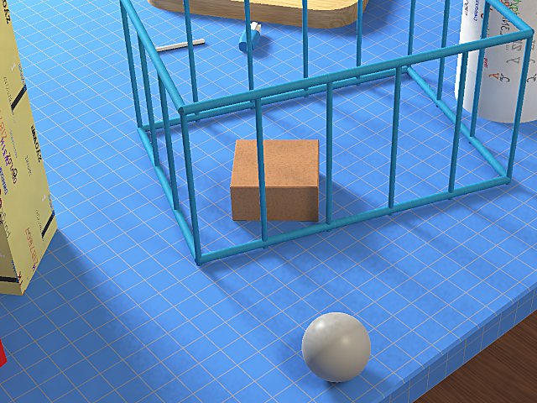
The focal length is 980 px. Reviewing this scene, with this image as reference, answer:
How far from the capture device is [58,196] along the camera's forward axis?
30.06 inches

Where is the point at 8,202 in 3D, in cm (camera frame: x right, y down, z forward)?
(-17.1, 0.1, 64.3)

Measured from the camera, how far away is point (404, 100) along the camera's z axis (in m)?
0.85

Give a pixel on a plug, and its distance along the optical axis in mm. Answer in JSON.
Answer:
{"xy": [255, 37], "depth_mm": 923}

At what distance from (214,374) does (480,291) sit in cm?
19.1

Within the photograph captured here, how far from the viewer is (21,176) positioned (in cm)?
66.0

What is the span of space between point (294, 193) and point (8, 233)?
0.20 meters

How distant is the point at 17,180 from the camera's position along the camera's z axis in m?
0.65

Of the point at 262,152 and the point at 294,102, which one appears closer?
the point at 262,152

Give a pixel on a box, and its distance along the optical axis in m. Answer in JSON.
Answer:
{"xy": [282, 180], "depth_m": 0.716}

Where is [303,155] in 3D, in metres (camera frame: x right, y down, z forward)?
(0.026, -0.035, 0.739)

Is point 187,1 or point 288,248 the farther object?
point 187,1

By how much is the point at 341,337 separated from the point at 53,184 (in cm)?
30.4

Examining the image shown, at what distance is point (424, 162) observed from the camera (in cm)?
78.2

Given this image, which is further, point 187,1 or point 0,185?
point 187,1

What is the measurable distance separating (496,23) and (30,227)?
0.39 meters

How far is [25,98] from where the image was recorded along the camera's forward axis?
65.6 cm

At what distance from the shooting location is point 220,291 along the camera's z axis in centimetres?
67.5

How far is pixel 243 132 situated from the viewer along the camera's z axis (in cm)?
82.3
